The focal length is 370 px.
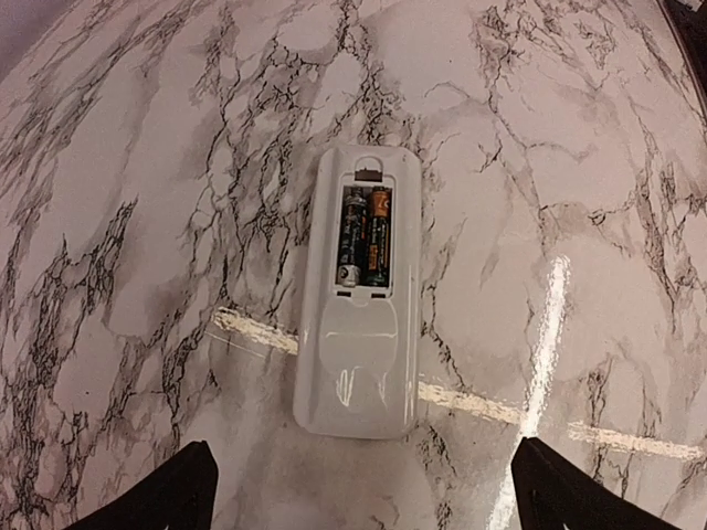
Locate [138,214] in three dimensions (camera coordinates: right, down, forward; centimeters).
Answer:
(-12.4, -3.3, 18.3)

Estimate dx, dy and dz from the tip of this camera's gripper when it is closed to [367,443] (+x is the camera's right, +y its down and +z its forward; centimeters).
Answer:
(0.2, 1.9, 5.4)

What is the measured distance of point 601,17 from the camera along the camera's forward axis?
0.824 ft

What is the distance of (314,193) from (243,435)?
0.120 metres

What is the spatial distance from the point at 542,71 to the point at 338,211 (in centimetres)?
19.2

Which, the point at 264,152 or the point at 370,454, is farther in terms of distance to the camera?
the point at 264,152

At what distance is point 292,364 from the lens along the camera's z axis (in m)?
0.158

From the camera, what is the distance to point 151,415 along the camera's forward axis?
15.0 cm

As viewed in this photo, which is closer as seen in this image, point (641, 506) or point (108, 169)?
point (641, 506)

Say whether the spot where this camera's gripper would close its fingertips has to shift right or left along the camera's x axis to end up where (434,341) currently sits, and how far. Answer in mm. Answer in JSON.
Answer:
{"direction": "right", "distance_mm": 32}

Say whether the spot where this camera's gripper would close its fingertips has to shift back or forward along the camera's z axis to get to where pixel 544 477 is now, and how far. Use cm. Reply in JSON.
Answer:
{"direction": "back", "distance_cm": 2.0}

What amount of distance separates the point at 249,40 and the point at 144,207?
145mm

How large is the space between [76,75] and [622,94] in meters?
0.452

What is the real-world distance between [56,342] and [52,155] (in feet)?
0.478

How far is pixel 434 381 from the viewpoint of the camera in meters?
0.155

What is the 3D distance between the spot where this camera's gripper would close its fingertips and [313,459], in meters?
0.062

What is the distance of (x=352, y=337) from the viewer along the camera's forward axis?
13.9 cm

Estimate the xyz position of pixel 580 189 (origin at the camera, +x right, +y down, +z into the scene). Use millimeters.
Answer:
(126, -48, 185)

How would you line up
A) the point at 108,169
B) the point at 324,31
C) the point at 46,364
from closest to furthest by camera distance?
the point at 46,364, the point at 108,169, the point at 324,31

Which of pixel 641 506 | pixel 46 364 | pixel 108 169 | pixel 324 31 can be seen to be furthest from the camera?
pixel 324 31

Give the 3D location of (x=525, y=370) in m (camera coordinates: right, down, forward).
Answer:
(0.075, 0.045, 0.155)

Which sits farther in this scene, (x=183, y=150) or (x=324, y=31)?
(x=324, y=31)

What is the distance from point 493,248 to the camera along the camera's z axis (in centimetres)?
17.4

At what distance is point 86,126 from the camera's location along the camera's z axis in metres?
0.209

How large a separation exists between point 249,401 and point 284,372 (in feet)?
0.068

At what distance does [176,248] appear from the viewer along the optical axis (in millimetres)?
176

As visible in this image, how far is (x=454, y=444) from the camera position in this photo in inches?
5.75
